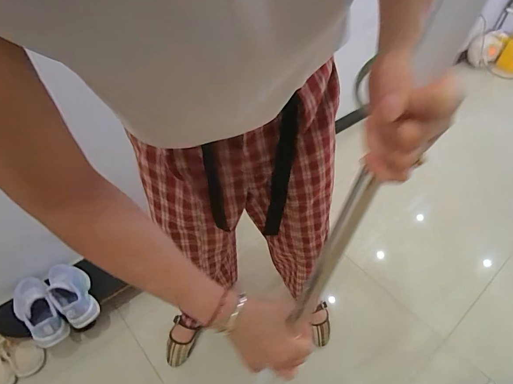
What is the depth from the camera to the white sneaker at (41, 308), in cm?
94.1
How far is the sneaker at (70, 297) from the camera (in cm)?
99.8
